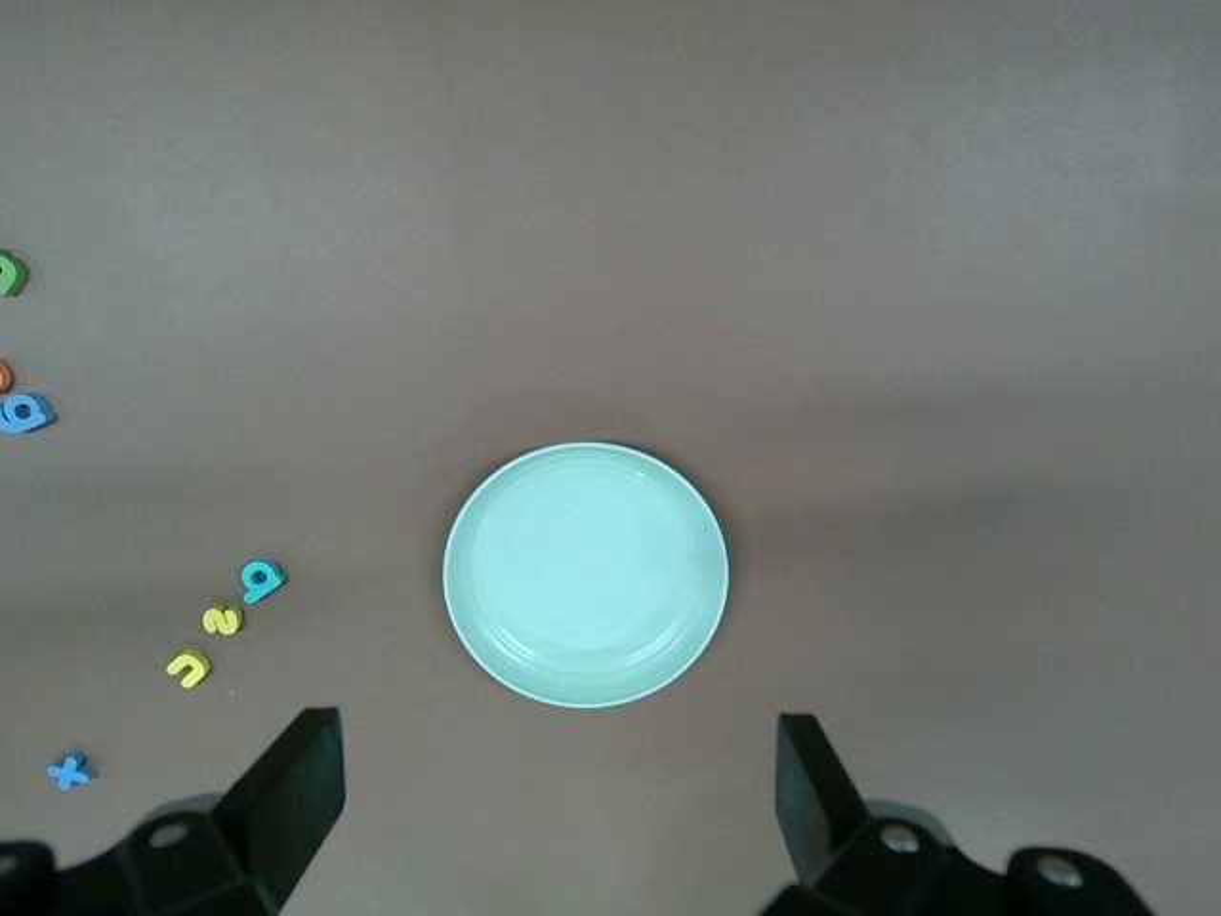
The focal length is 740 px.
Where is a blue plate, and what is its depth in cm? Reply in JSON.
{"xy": [586, 562], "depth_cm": 53.2}
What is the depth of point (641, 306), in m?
0.493
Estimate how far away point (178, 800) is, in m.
0.576
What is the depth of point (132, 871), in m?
0.099
